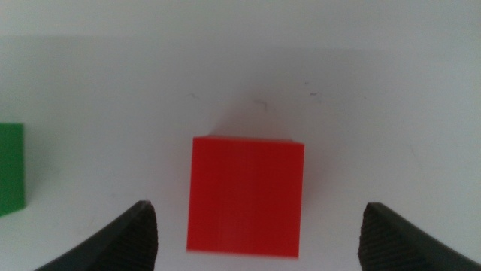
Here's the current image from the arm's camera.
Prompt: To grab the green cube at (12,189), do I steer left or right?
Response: left

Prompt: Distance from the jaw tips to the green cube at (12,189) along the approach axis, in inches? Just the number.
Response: 3.0

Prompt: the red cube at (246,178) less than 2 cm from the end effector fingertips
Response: no

